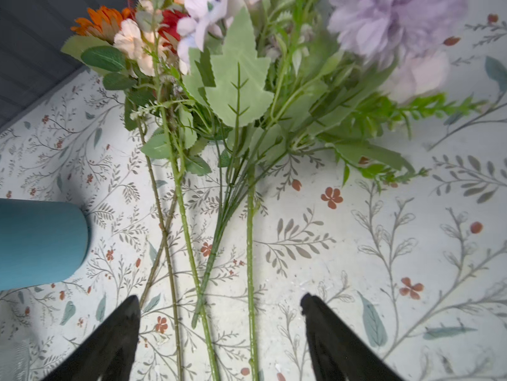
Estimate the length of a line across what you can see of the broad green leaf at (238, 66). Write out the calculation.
True span ≈ 3.8 cm
Edges: (212, 69), (269, 63)
Span in pixels = √((269 - 212)² + (69 - 63)²) = 57 px
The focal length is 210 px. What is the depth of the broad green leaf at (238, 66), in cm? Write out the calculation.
Depth = focal length × true span / span in pixels = 210 × 3.8 / 57 = 14.0 cm
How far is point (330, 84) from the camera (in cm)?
12.8
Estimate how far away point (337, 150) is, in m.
0.137
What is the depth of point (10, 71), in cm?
38.9
